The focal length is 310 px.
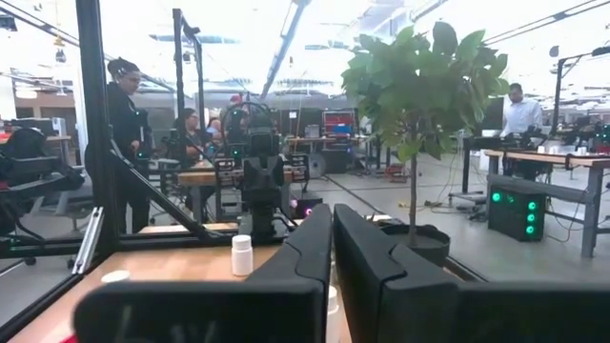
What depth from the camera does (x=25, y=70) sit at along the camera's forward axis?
383.9 centimetres

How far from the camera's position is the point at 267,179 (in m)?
0.61

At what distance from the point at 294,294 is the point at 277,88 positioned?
4.88 meters

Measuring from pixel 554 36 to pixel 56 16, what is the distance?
6501mm

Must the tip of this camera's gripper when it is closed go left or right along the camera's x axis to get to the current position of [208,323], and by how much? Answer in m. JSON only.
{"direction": "left", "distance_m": 0.022}

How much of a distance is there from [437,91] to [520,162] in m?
3.89

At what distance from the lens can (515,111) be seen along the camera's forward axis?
149.79 inches

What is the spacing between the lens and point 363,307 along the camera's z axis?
0.230 ft

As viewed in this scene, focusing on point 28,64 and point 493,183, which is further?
point 28,64

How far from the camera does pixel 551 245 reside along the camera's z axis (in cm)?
291.9

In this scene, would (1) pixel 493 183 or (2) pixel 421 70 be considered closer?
(2) pixel 421 70

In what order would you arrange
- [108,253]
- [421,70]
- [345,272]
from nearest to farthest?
1. [345,272]
2. [421,70]
3. [108,253]

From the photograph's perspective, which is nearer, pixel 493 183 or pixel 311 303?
pixel 311 303

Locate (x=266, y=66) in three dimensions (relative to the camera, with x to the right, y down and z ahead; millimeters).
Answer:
(-586, -1593, 4666)

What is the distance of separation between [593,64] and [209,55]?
16.206 ft

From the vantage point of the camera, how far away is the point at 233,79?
4.60 metres

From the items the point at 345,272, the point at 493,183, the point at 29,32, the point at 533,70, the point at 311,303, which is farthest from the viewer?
the point at 533,70

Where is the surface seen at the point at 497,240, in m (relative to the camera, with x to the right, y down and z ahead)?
(1.934, 0.697, 3.086)

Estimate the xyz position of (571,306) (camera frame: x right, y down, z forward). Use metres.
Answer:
(0.030, 0.015, 0.035)

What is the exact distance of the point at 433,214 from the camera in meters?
4.04

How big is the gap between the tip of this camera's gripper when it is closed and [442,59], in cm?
36.8

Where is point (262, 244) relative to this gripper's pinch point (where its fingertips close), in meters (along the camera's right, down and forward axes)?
(-0.115, 0.160, 0.648)

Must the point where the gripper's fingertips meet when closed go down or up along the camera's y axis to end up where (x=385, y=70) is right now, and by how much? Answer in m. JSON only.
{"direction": "up", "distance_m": 0.154}

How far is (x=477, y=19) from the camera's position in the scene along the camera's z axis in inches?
173.17

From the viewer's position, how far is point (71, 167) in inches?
36.77

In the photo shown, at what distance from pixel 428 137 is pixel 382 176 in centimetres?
506.1

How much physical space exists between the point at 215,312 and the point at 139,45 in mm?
4957
